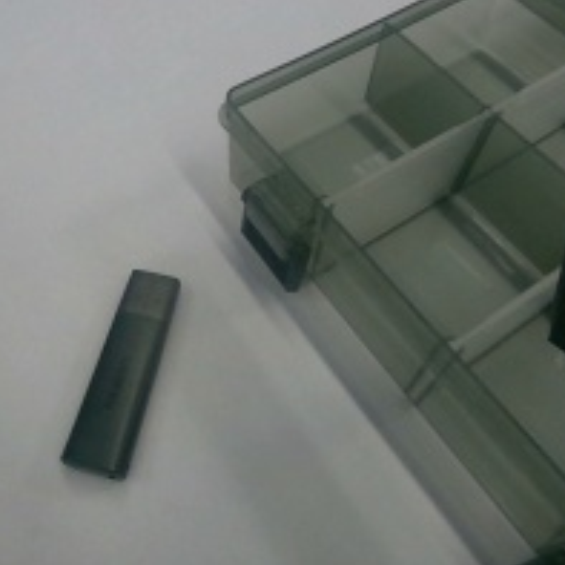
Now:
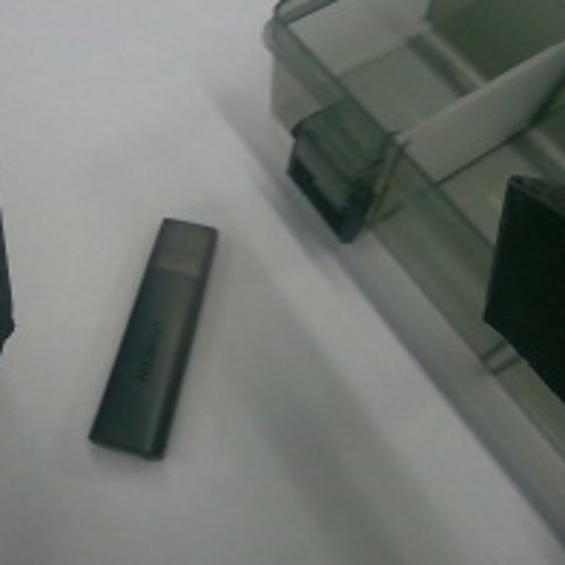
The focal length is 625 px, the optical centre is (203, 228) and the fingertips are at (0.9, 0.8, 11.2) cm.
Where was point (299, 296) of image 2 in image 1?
[250, 338]
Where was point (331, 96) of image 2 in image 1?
[273, 167]
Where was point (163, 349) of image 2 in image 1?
[128, 382]
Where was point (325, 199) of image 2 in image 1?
[272, 253]
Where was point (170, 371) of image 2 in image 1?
[134, 401]
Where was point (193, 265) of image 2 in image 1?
[157, 310]
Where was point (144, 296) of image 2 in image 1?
[114, 337]
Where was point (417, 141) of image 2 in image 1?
[341, 206]
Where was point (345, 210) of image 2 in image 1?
[287, 263]
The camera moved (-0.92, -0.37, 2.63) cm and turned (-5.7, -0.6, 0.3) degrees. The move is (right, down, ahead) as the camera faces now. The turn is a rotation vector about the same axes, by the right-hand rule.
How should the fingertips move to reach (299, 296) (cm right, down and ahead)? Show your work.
Match in image 1: (250, 338)
Lens distortion: small
Corrected for the turn = (250, 338) rotated by (5.7, 0.6, -0.3) degrees = (256, 275)
Shift in x = 256 - 299 = -43 px
Pixels from centre = 256 - 203 = 53 px
Depth = (focal length * move right - pixels from centre * move ahead) / shift = (625 * (-0.92) - 53 * 2.63) / (-43) = (-575 - 139.39) / (-43) = -714.39 / (-43) = 16.6 cm
Right of the camera = (x - centre x) * depth / focal length = (299 - 203) * 16.6 / 625 = 2.5 cm
Down from the camera = (y - centre y) * depth / focal length = (296 - 228) * 16.6 / 625 = 1.8 cm
Offset = (right, down, depth) - fingertips = (2.5, 1.8, 16.6) - (0.9, 0.8, 11.2) = (1.6, 1.0, 5.4) cm
Would the fingertips close on that exact spot? no
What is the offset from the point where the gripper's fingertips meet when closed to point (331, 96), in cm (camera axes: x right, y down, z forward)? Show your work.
Match in image 1: (273, 167)
Lens distortion: small
Corrected for the turn = (273, 167) rotated by (5.7, 0.6, -0.3) degrees = (280, 103)
Shift in x = 280 - 331 = -51 px
Pixels from centre = 280 - 203 = 77 px
Depth = (focal length * move right - pixels from centre * move ahead) / shift = (625 * (-0.92) - 77 * 2.63) / (-51) = (-575 - 202.51) / (-51) = -777.51 / (-51) = 15.2 cm
Right of the camera = (x - centre x) * depth / focal length = (331 - 203) * 15.2 / 625 = 3.1 cm
Down from the camera = (y - centre y) * depth / focal length = (96 - 228) * 15.2 / 625 = -3.2 cm
Offset = (right, down, depth) - fingertips = (3.1, -3.2, 15.2) - (0.9, 0.8, 11.2) = (2.2, -4.0, 4.0) cm
Would the fingertips close on that exact spot? no
